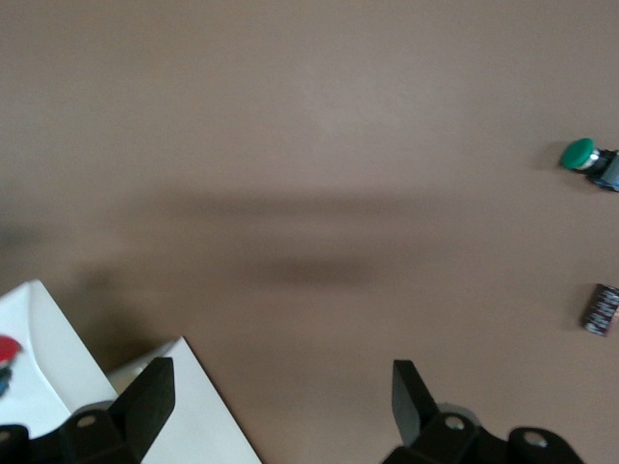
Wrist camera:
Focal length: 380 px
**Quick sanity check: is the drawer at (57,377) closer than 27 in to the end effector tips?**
yes

